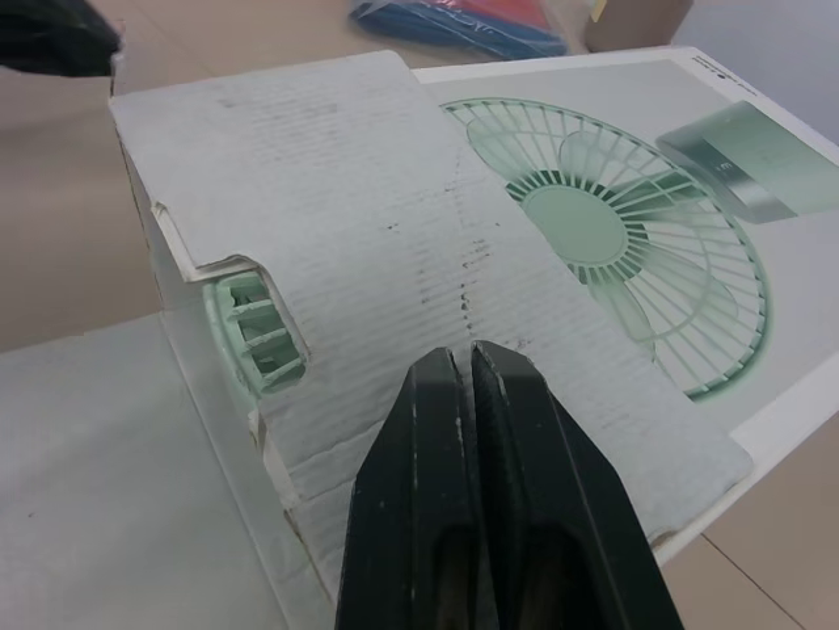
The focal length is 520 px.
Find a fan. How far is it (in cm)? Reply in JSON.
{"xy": [636, 229], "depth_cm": 14.6}
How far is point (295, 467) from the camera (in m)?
0.09
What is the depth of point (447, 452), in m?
0.07
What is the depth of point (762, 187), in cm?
17.4
